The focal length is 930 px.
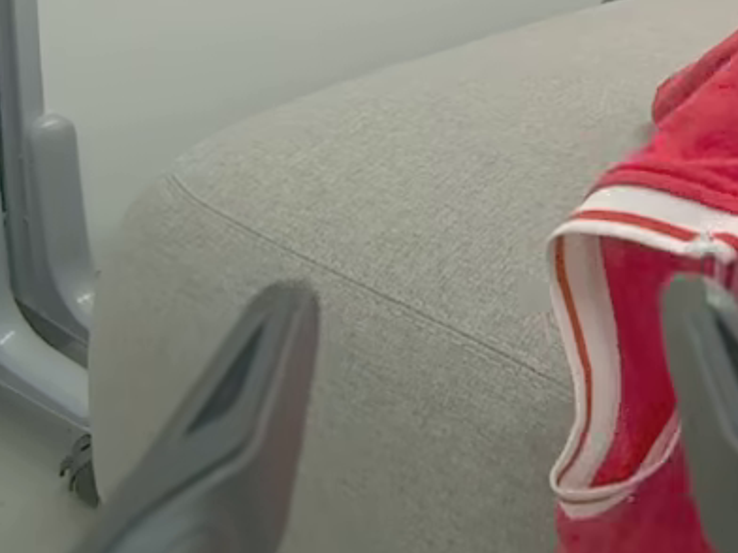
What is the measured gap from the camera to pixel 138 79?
0.839 meters

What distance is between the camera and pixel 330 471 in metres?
0.430

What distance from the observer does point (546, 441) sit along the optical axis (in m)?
0.361

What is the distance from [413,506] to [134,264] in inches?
8.16

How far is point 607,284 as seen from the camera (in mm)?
268

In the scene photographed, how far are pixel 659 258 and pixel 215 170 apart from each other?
0.304 m

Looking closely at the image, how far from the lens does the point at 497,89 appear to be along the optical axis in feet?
1.877

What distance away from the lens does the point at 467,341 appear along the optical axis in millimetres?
390

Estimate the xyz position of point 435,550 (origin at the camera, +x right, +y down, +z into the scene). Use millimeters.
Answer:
(30, 118, 401)

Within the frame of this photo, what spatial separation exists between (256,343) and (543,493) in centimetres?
28.8

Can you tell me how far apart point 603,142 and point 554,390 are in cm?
18.7

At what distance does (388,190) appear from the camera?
46.2cm

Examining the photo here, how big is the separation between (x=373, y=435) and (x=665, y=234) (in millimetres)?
201

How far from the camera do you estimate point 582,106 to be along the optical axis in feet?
1.776

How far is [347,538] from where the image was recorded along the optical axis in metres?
0.438

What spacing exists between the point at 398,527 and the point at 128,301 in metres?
0.198

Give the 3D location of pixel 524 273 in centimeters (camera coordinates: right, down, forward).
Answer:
(7.0, -0.1, 40.3)

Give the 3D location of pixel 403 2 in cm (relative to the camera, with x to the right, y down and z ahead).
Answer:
(4.3, -32.3, 107.5)
